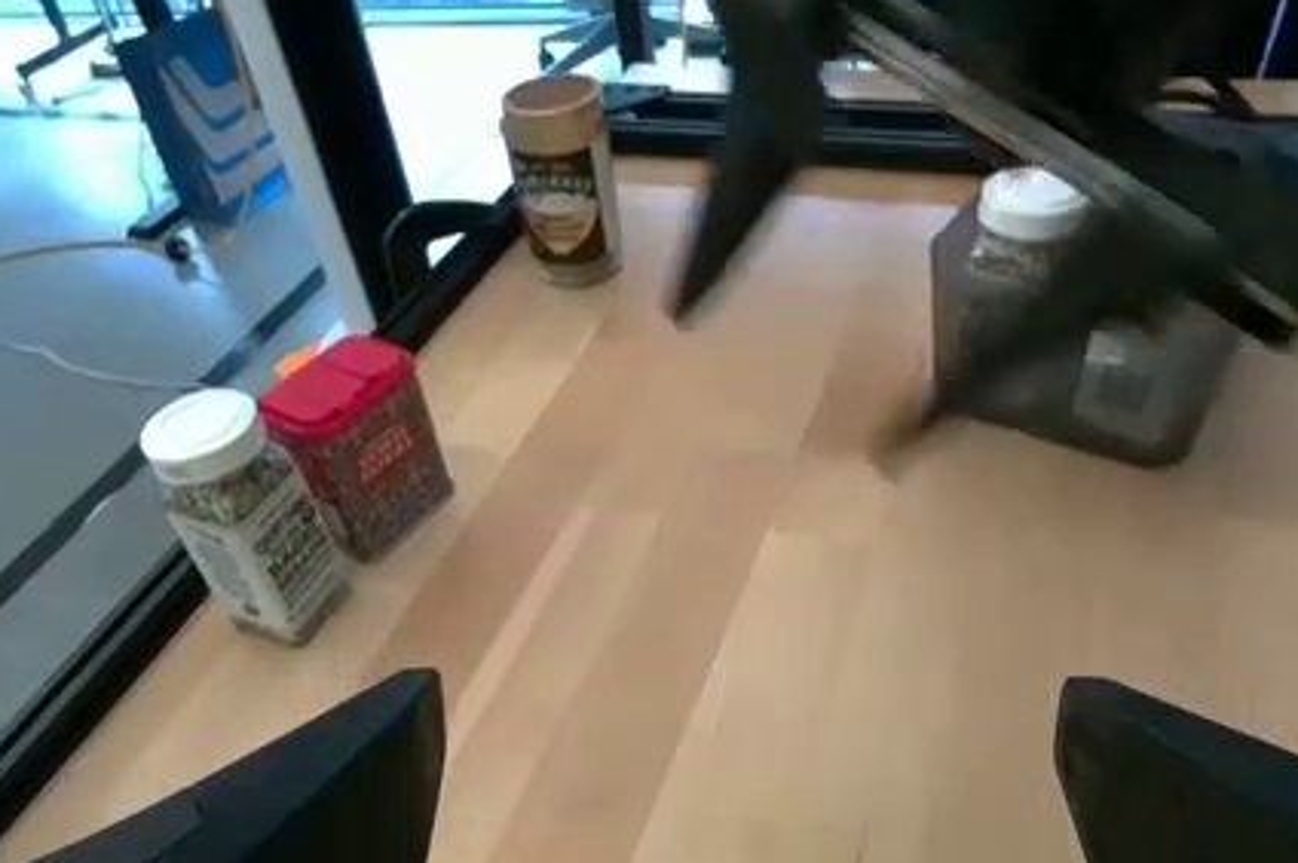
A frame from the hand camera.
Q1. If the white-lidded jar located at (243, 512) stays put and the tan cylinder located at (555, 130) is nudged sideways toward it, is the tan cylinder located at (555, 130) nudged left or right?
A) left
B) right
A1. A

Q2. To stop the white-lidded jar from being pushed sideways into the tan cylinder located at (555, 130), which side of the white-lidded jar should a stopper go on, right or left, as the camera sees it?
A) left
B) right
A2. B

